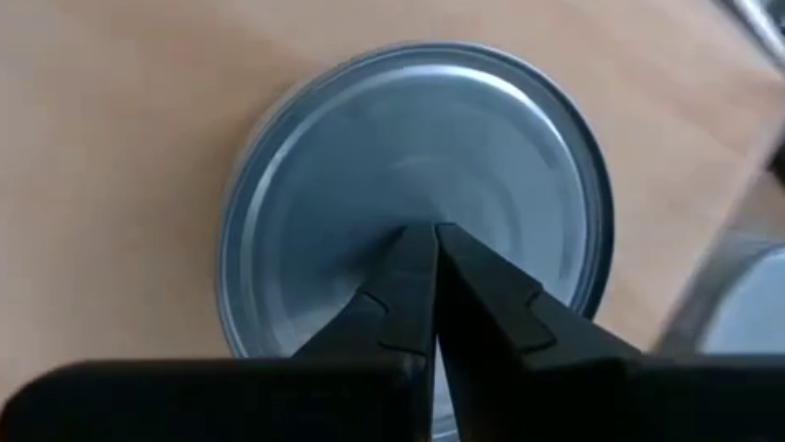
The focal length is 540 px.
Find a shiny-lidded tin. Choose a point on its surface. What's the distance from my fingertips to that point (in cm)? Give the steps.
Where the fingertips would meet: at (437, 246), depth ≈ 10.9 cm
Shiny-lidded tin: at (433, 134), depth ≈ 12.4 cm
Forward = object depth - fingertip depth = 12.4 - 10.9 = 1.5 cm
Right of the fingertips ≈ 0.1 cm
Down from the fingertips ≈ -2.3 cm
Distance = √(forward² + right² + down²) = √(1.5² + 0.1² + (-2.3)²) = 2.7 cm
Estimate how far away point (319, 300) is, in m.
0.121
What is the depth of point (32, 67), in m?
0.107
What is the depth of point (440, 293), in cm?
8.8
